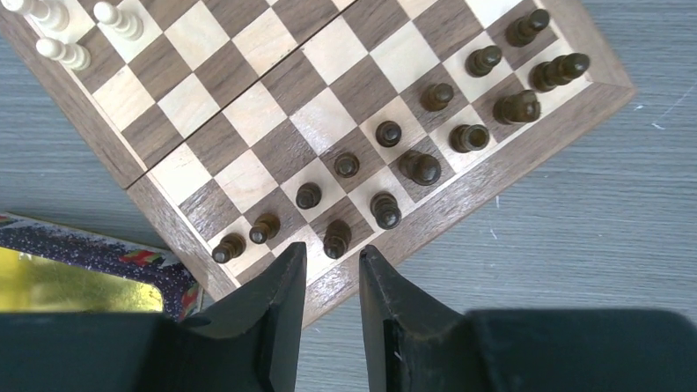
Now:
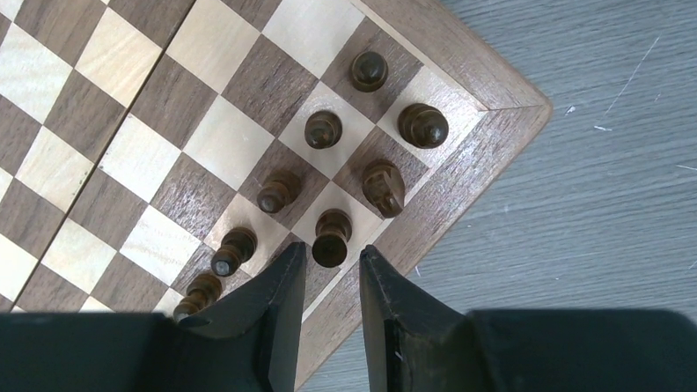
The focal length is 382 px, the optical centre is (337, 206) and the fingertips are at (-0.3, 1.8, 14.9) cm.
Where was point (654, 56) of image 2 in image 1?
out of view
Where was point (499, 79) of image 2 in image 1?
[606, 62]
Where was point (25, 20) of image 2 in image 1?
out of view
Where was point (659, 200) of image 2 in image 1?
[687, 190]
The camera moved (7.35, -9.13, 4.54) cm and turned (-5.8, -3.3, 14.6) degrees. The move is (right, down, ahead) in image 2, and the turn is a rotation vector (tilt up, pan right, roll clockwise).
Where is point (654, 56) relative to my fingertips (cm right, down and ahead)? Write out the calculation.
Same point in image 1: out of view, so can't triangulate
Estimated depth: about 16.9 cm
Right of the camera: about 14.2 cm
Down from the camera: about -6.7 cm
Offset = (right, down, depth) - fingertips = (14.2, -6.7, 16.9) - (-0.3, 1.8, 14.9) = (14.5, -8.5, 2.0) cm
Would the fingertips close on that exact spot? no
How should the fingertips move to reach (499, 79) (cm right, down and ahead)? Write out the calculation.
Same point in image 1: (606, 62)
Lens distortion: small
With the camera's turn undone = (606, 62) rotated by (5.8, 3.3, -14.6) degrees = (601, -65)
Disparity in y = -65 - 79 = -144 px
Pixels from centre = -65 - 206 = -271 px
Depth = (focal length * move down - pixels from centre * move ahead) / disparity = (382 * (-9.13) - (-271) * 4.54) / (-144) = (-3487.66 - (-1230.34)) / (-144) = -2257.32 / (-144) = 15.7 cm
Right of the camera = (x - centre x) * depth / focal length = (499 - 337) * 15.7 / 382 = 6.7 cm
Down from the camera = (y - centre y) * depth / focal length = (79 - 206) * 15.7 / 382 = -5.2 cm
Offset = (right, down, depth) - fingertips = (6.7, -5.2, 15.7) - (-0.3, 1.8, 14.9) = (7.0, -7.0, 0.8) cm
Would the fingertips close on that exact spot? no
